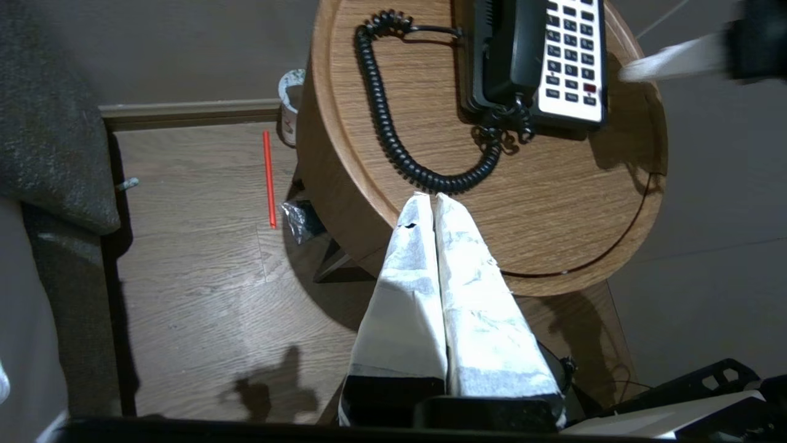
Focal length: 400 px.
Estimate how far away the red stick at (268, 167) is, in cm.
96.7
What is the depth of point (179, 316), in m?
0.787
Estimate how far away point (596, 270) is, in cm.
39.0
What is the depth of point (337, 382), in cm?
85.6
